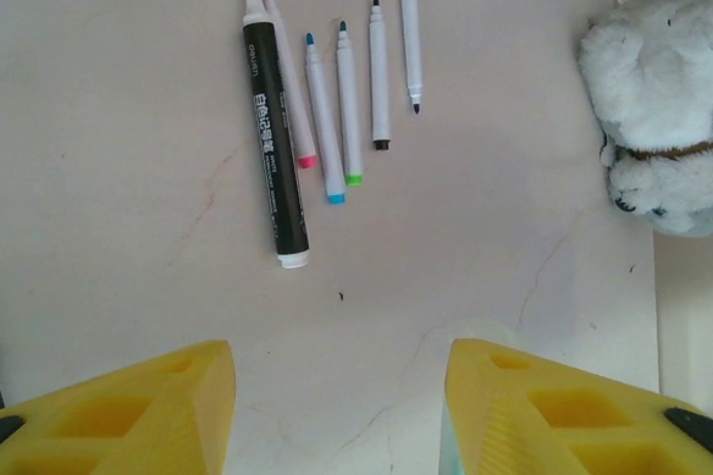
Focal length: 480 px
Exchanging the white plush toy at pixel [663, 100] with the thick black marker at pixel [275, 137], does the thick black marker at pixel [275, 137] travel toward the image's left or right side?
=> right
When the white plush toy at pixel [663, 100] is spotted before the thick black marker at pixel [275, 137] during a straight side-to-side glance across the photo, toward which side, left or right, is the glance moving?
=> left
